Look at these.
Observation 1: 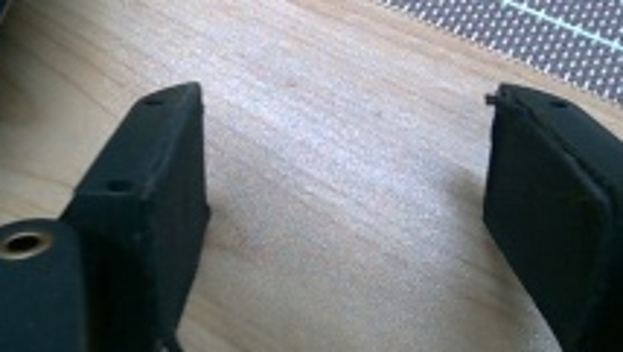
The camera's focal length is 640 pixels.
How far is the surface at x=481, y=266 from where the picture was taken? 0.106 m
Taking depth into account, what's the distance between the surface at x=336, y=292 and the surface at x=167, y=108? 0.041 m
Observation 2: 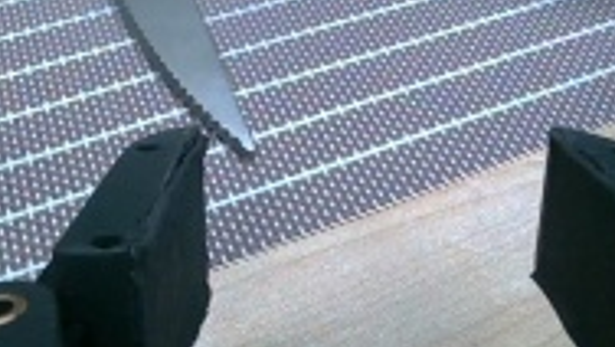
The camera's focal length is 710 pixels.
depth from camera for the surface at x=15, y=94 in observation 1 0.122 m
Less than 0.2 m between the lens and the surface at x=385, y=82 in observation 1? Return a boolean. True
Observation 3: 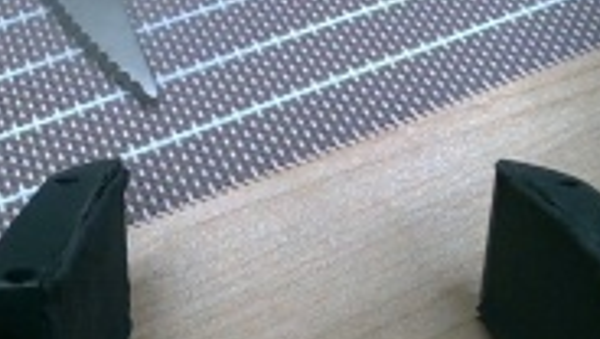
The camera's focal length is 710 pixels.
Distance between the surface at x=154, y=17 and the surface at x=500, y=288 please 0.081 m
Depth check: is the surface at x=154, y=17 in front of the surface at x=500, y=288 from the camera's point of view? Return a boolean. False
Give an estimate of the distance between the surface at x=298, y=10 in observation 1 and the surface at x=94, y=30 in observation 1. 0.043 m
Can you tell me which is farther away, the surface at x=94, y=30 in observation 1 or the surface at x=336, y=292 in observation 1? The surface at x=94, y=30 in observation 1
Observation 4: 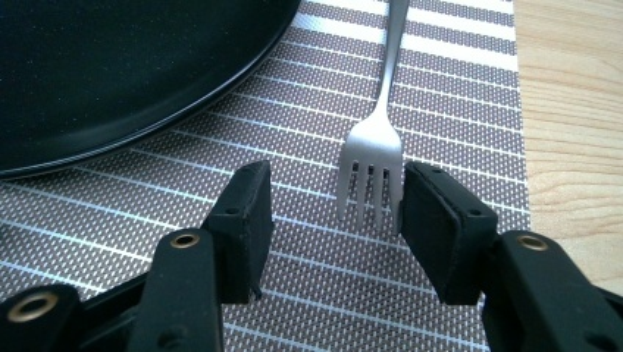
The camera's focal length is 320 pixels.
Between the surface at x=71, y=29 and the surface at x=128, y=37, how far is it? 0.027 m
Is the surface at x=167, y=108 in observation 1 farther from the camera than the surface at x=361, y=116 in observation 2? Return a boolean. False
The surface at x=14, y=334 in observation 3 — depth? 0.066 m
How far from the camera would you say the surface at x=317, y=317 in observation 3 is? 0.107 m
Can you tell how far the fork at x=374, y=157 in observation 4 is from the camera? 0.120 m
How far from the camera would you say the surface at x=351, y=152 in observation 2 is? 0.145 m
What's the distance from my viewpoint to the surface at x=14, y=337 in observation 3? 0.066 m
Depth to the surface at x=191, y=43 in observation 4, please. 0.141 m
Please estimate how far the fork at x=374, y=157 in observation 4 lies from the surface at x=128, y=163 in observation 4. 0.095 m
